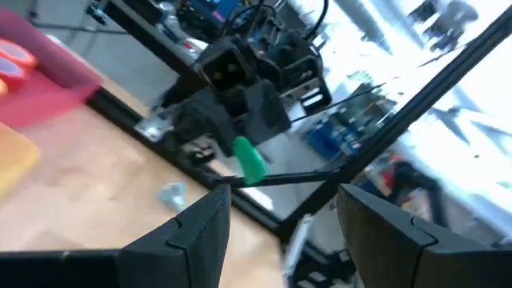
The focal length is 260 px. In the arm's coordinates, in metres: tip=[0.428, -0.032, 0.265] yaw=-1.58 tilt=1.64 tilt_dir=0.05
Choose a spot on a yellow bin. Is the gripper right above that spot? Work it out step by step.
Yellow bin: at (18, 149)
Going straight down, the gripper lands: below the image
Offset right in the image ≈ -0.188 m
Offset up in the image ≈ 0.165 m
Image right, in the arm's axes = (cos(yaw), sin(yaw)) = (cos(-1.58), sin(-1.58)) = (-0.009, -1.000)
Image up, in the arm's axes = (-sin(yaw), cos(yaw)) = (1.000, -0.009)
Move = offset right × image right + offset up × image up = -0.188 × (-0.009, -1.000) + 0.165 × (1.000, -0.009) = (0.167, 0.187) m
New position = tip + move = (0.428, -0.032) + (0.167, 0.187) = (0.595, 0.155) m
Length of the move = √(0.167² + 0.187²) = 0.251 m
Lined up (within 0.02 m)? 0.251 ≥ 0.02, so no
